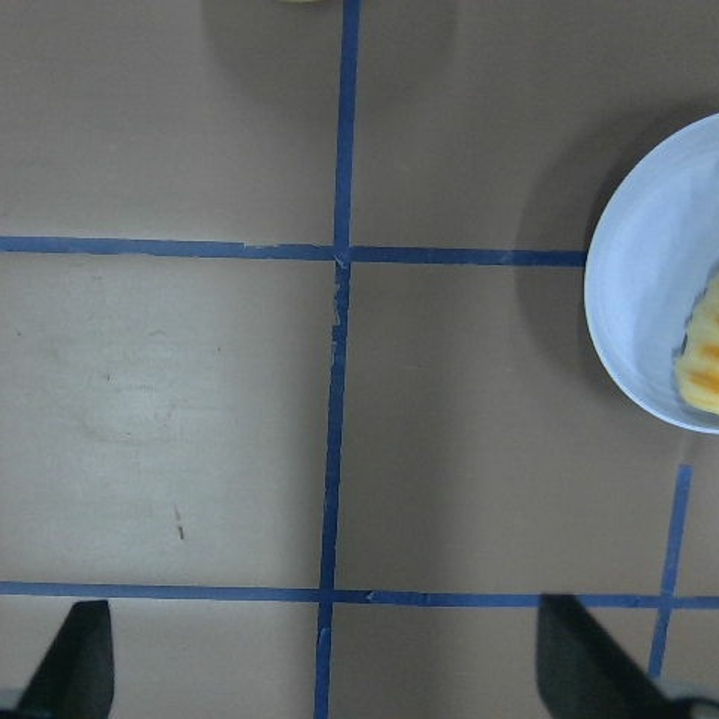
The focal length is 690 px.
The left-right offset of the plate seen at (670, 220) with respect to the end effector is 241 millimeters to the right.
In the left-right direction, the bread is displaced from the claw by 257 millimeters to the right.
The plate seen at (670, 220) sits 439 millimeters from the camera.
The up/down move of the end effector in its own frame that lines it up with the bread is 27 millimeters up.
Relative to where the jaws point in the wrist view, the plate seen at (670, 220) is 115 millimeters up.
